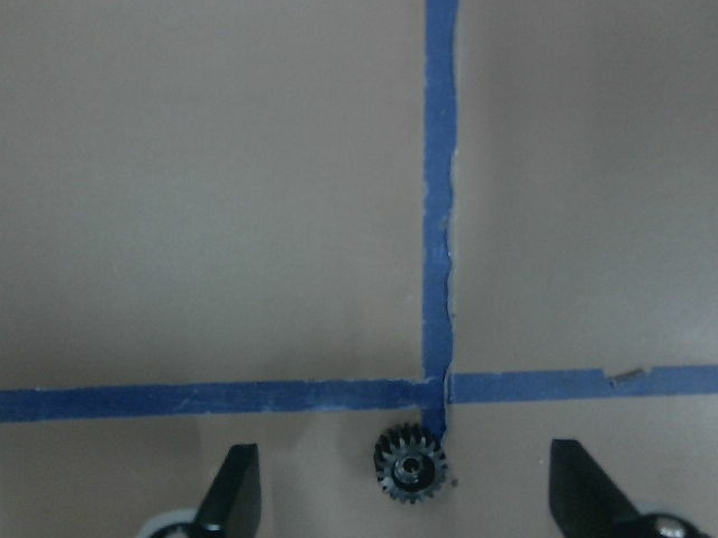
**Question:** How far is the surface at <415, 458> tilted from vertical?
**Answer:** 83°

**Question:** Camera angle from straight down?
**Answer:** 12°

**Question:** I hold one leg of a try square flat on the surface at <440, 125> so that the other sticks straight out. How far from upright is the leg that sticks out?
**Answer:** 1°

